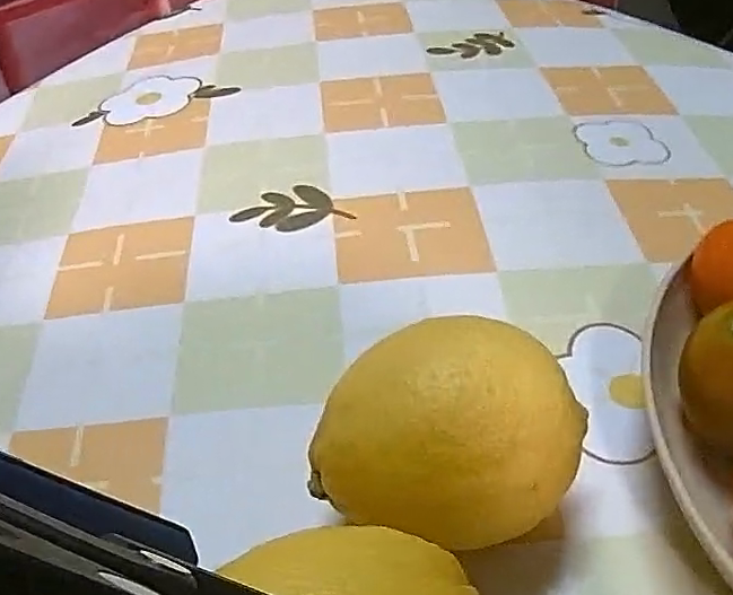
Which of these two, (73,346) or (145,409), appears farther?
(73,346)

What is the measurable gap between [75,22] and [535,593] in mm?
887

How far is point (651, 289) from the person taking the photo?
281mm

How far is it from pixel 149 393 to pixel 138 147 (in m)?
0.169

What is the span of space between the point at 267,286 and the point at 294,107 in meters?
0.136

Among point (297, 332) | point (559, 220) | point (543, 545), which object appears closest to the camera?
point (543, 545)

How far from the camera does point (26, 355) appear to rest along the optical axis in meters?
0.286

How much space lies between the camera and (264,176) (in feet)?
1.172

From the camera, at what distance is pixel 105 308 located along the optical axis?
301 mm

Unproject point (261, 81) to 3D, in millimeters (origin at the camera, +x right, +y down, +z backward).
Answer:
(-53, -114, -430)

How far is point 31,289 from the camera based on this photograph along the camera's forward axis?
0.317 meters

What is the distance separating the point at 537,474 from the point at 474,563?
0.040 metres

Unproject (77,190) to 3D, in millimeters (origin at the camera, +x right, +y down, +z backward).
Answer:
(-130, -52, -370)

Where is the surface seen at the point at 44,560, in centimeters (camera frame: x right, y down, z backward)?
(-2.8, 2.2, -6.6)

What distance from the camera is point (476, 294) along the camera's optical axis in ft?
0.937

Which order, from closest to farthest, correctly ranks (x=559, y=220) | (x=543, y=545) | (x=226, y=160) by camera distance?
(x=543, y=545)
(x=559, y=220)
(x=226, y=160)

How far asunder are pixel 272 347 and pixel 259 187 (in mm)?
98

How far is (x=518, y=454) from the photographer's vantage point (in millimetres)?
179

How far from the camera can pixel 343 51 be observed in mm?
451

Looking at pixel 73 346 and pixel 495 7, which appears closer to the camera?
pixel 73 346

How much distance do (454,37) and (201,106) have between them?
5.72 inches

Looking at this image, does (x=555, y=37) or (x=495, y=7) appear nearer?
(x=555, y=37)

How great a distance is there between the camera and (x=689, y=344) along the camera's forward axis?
21.5 cm
